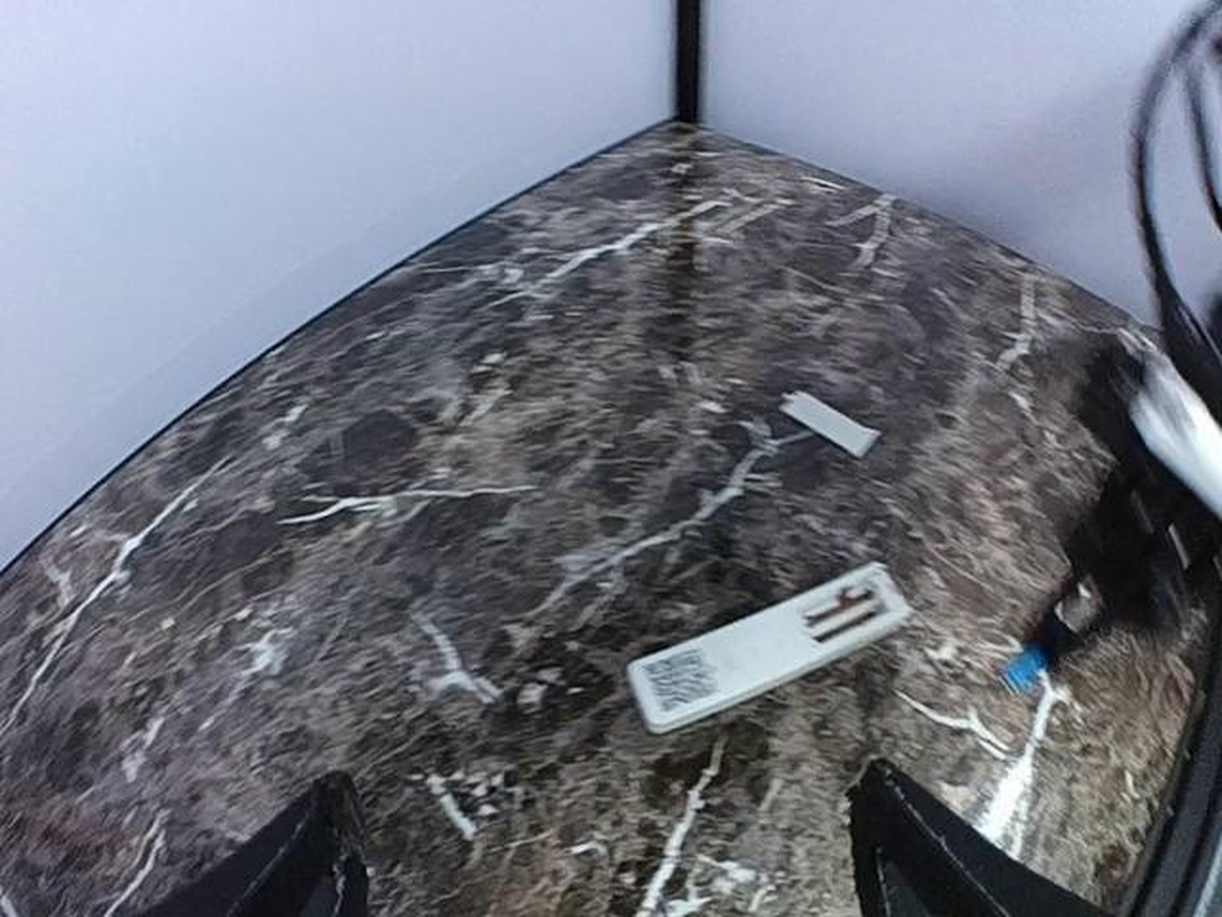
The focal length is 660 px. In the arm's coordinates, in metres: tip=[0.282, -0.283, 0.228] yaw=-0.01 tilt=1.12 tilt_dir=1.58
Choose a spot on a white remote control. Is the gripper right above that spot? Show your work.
White remote control: at (749, 658)
Spot straight below the gripper: (631, 884)
Gap right in the picture ≈ 0.061 m
Gap up in the picture ≈ 0.105 m
Picture right, in the arm's axes = (cos(yaw), sin(yaw)) = (cos(-0.01), sin(-0.01)) = (1.000, -0.010)
Picture up, in the arm's axes = (-sin(yaw), cos(yaw)) = (0.010, 1.000)
Move = gap right · picture right + gap up · picture up = 0.061 · (1.000, -0.010) + 0.105 · (0.010, 1.000) = (0.062, 0.104) m
Target = tip + move = (0.282, -0.283) + (0.062, 0.104) = (0.344, -0.179) m
Distance to move = √(0.062² + 0.104²) = 0.121 m
Lined up (within 0.02 m)? 0.121 ≥ 0.02, so no
